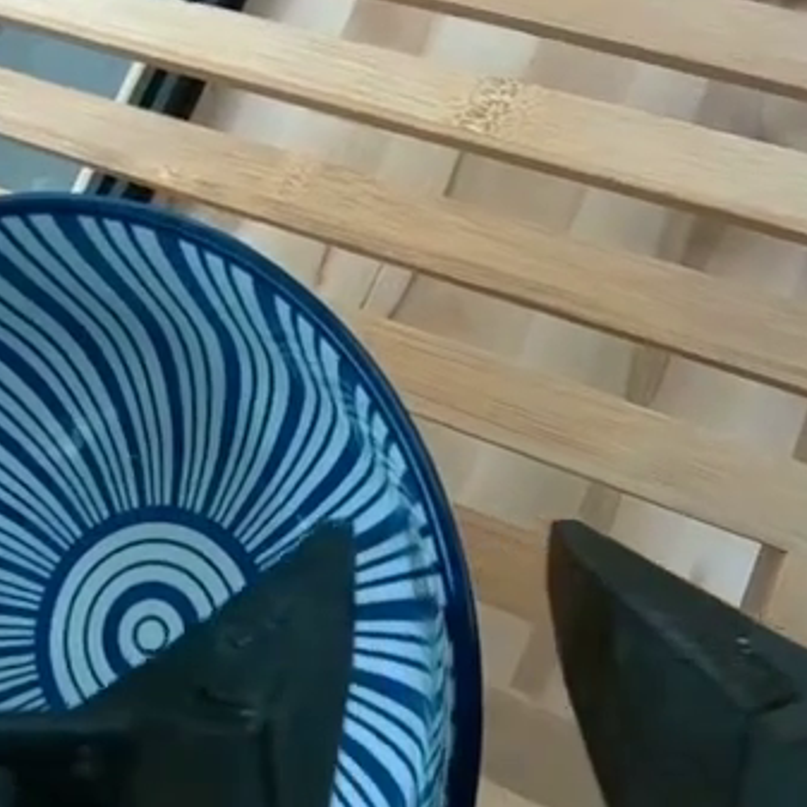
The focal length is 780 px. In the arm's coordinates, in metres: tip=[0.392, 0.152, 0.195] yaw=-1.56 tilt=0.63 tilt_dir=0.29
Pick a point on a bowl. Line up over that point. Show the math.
Bowl: at (396, 607)
Going straight down, the gripper lands at: (454, 552)
Error right in the image ≈ -0.010 m
Error up in the image ≈ -0.007 m
Image right, in the arm's axes = (cos(yaw), sin(yaw)) = (cos(-1.56), sin(-1.56)) = (0.011, -1.000)
Image up, in the arm's axes = (-sin(yaw), cos(yaw)) = (1.000, 0.011)
Move = error right · image right + error up · image up = -0.010 · (0.011, -1.000) + (-0.007) · (1.000, 0.011) = (-0.007, 0.010) m
Goal = tip + move = (0.392, 0.152) + (-0.007, 0.010) = (0.385, 0.162) m
Distance to move = √((-0.007)² + 0.010²) = 0.012 m
Lined up already (within 0.02 m)? 0.012 < 0.02, so yes
